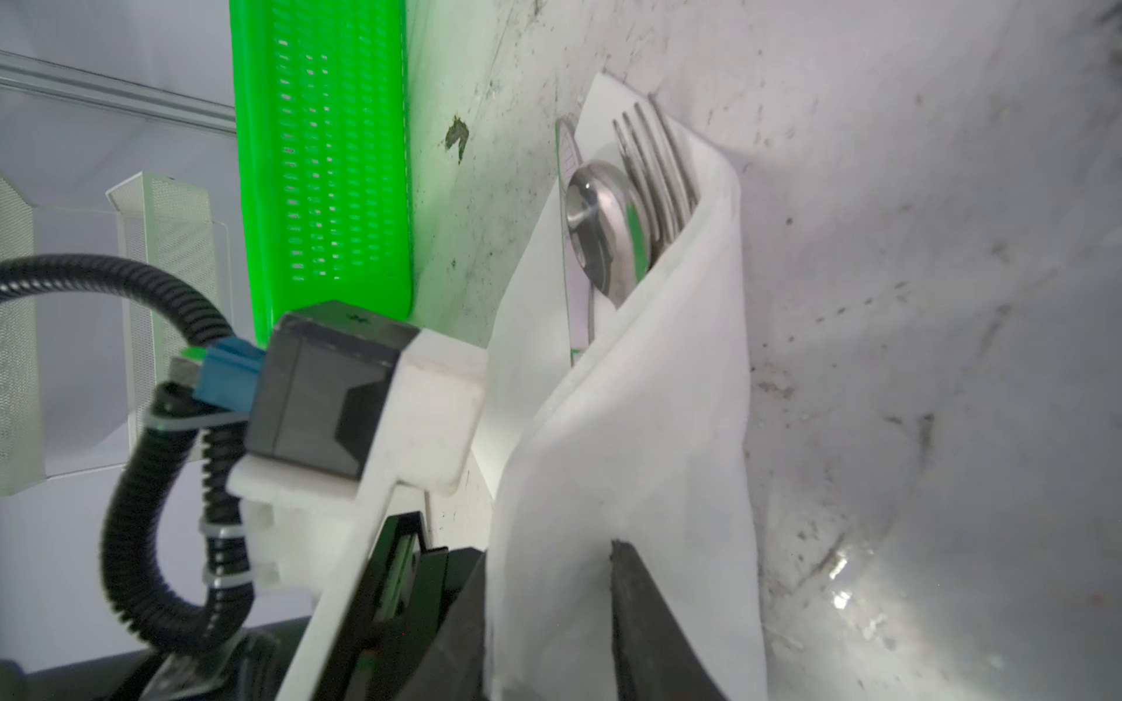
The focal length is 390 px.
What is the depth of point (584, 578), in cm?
8.8
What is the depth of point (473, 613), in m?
0.071
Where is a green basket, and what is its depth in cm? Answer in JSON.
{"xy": [317, 54], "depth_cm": 24.6}
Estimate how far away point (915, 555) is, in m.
0.087
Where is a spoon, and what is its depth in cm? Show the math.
Position in the image: (605, 217)
Edge pixels: (573, 244), (645, 220)
Span in pixels = √((645 − 573)² + (244 − 220)²) = 76 px
Actual span ≈ 2.8 cm
Depth = focal length × actual span / span in pixels = 390 × 2.8 / 76 = 14.4 cm
